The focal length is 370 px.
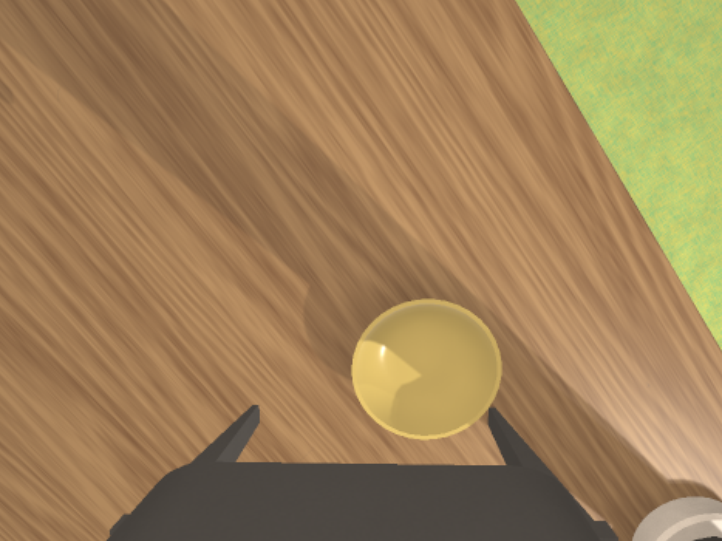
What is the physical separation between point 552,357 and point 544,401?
0.04 meters

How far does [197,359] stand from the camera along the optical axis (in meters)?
0.28

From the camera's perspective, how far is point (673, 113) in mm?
984

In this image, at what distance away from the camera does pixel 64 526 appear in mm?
310

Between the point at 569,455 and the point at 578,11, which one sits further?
the point at 578,11

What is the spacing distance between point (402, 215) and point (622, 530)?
31.0 cm

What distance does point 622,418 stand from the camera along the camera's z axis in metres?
0.26

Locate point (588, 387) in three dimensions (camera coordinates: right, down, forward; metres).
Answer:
(0.171, 0.087, 0.260)

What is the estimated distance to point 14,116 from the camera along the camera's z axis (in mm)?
265

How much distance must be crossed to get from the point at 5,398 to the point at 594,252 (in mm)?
453

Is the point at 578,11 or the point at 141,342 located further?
the point at 578,11

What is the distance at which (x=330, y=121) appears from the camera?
249 millimetres

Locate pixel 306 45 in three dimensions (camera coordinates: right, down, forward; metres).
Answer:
(-0.033, -0.142, 0.244)

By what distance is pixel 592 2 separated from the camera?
966 mm

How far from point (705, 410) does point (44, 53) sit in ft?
1.71

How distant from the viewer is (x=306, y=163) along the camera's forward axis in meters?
0.25
